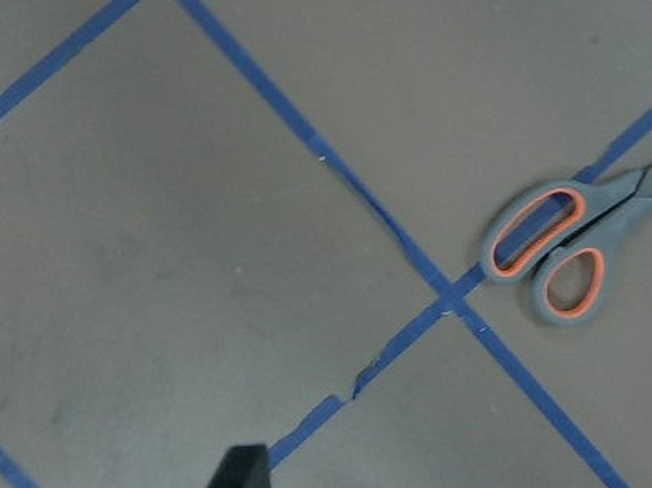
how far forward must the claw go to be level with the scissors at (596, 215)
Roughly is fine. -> ~0.26 metres.
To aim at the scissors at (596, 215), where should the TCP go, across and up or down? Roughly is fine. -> Right by 0.08 metres; up by 0.01 metres.
